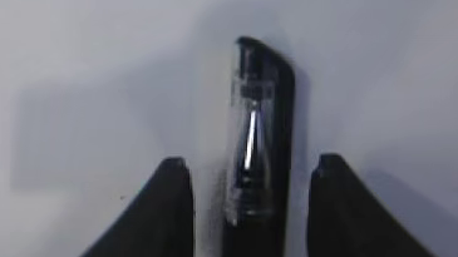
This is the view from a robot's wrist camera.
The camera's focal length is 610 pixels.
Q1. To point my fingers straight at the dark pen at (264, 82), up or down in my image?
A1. up

